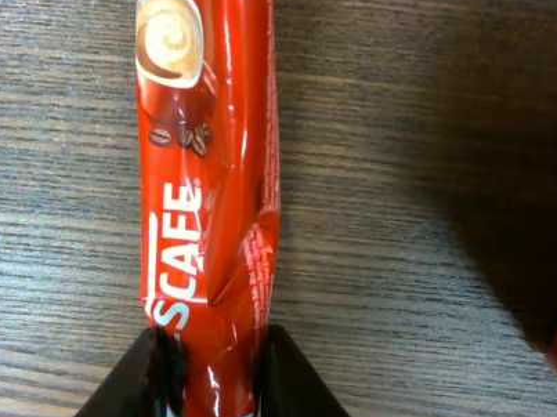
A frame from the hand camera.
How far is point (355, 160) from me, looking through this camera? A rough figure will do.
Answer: Around 0.09 metres
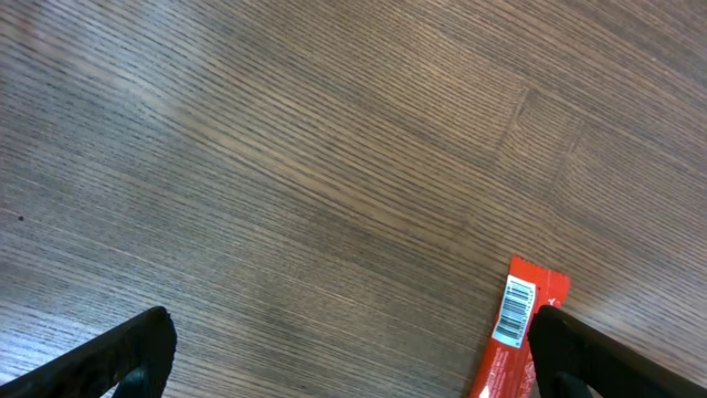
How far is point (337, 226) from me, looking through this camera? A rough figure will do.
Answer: Around 0.17 metres
